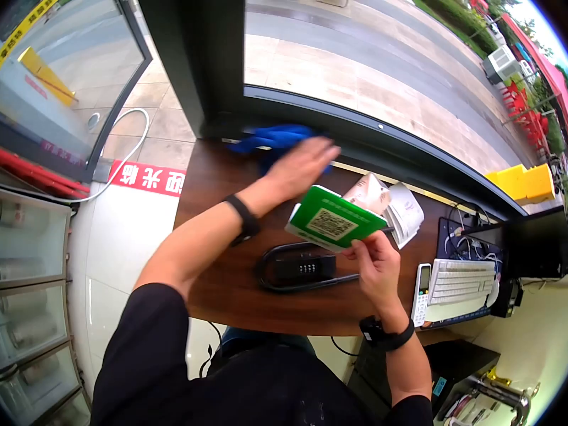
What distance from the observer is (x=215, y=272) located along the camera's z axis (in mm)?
406

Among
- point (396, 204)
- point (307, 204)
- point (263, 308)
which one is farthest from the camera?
point (396, 204)

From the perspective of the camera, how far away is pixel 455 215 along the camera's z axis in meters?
0.543

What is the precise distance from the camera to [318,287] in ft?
1.447

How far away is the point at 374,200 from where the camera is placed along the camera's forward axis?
425mm

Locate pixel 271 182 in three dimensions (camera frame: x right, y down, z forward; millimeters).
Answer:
(-23, -54, 386)

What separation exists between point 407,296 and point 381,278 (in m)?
0.305

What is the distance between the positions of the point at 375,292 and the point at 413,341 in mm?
140

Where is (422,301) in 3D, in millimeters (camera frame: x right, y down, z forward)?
(380, 238, 470)

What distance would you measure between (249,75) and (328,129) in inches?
60.72

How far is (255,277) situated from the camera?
42.5 cm

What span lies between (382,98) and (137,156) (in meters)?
2.187

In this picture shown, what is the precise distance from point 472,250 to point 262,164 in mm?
746

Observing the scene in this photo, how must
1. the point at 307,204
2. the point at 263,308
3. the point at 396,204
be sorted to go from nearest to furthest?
the point at 307,204 → the point at 263,308 → the point at 396,204

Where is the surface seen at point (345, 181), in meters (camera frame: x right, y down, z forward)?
(0.140, -0.071, 0.482)

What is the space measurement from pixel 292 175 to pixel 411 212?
13.02 inches

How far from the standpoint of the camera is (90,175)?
1094mm

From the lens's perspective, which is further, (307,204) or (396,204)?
(396,204)

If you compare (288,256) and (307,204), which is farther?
(288,256)

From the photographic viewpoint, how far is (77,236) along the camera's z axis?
101.4cm

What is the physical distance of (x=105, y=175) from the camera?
1.136 m

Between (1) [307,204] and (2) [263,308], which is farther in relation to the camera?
(2) [263,308]

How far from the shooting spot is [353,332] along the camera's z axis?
1.496ft
